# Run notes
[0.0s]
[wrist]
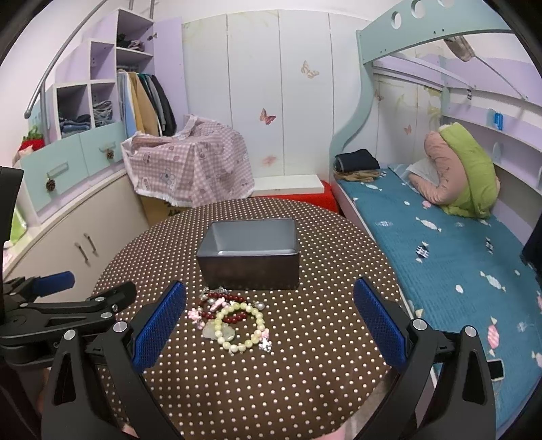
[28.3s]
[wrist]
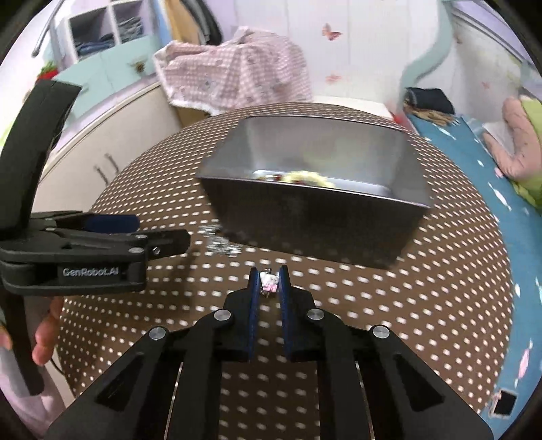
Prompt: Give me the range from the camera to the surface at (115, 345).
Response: Approximately 0.12 m.

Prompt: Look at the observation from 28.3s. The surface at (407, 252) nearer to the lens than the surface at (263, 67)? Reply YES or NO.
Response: YES.

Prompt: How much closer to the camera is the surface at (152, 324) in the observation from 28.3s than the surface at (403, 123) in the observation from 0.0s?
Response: 1.24 m.

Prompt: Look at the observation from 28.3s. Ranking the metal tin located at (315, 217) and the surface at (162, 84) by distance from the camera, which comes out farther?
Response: The surface at (162, 84).

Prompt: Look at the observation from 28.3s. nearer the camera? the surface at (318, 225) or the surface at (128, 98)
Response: The surface at (318, 225).

